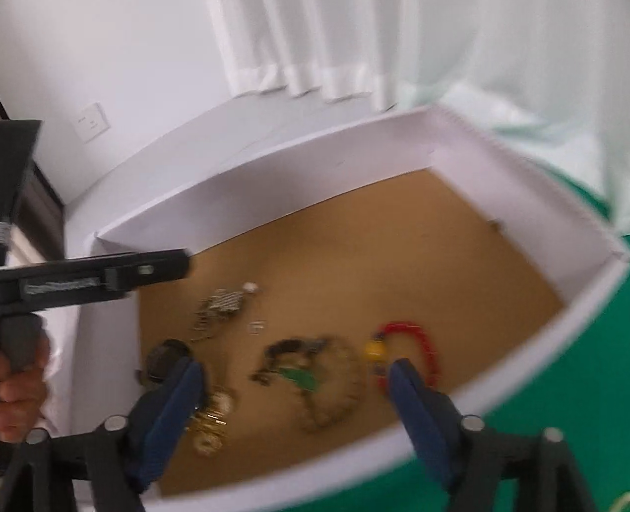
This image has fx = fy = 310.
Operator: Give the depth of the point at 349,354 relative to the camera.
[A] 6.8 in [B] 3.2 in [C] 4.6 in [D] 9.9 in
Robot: D
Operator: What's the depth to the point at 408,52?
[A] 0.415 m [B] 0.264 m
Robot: A
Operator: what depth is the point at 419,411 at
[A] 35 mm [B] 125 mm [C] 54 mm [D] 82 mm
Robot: D
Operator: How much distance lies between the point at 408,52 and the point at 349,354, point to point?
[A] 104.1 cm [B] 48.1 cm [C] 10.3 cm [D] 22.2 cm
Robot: B
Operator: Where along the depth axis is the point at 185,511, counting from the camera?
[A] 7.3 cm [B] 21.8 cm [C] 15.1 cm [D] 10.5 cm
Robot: D
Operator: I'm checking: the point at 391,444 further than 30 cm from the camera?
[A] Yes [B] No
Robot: B
